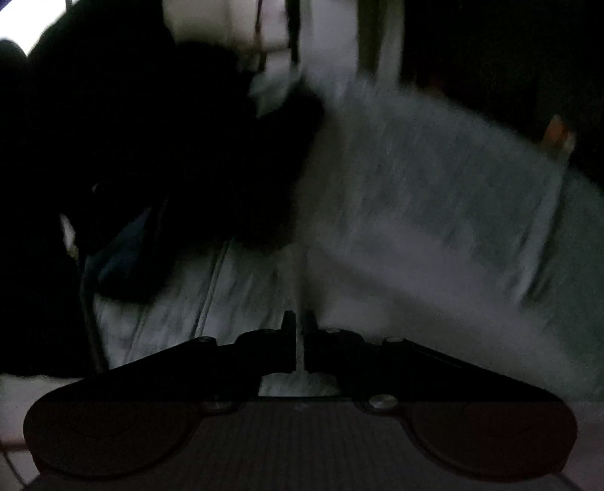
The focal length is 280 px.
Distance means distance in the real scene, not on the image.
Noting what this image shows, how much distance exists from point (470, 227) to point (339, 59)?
114.9cm

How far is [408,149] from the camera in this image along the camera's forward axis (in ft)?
1.10

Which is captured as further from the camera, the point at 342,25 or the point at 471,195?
the point at 342,25

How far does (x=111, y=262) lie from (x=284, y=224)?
0.16 m

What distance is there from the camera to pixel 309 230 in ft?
0.81

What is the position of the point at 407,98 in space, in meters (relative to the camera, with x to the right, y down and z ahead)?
(0.217, -0.311, 0.479)

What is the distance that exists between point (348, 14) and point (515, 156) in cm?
98.3

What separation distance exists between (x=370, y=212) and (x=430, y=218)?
5.9cm

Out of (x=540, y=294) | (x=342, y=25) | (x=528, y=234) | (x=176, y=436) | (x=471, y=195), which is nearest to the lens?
(x=176, y=436)

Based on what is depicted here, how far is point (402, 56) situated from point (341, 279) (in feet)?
3.74

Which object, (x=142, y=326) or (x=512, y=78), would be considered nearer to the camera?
(x=142, y=326)

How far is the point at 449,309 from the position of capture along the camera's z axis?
0.579 feet

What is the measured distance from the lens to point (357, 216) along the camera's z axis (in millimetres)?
254

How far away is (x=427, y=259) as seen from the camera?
0.707ft

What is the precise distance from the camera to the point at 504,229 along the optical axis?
23.2cm

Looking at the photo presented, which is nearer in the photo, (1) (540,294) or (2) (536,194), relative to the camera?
(1) (540,294)

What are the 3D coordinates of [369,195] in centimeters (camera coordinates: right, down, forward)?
(7.1, -5.9, 27.3)

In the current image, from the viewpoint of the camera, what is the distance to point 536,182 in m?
0.29

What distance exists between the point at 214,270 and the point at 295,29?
114.2cm

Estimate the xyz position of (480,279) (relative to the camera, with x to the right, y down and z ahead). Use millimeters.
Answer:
(148, 20, 197)

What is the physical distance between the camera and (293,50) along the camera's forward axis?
0.98 meters

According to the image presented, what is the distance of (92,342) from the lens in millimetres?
179

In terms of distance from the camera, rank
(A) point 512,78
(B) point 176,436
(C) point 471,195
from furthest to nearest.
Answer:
1. (A) point 512,78
2. (C) point 471,195
3. (B) point 176,436
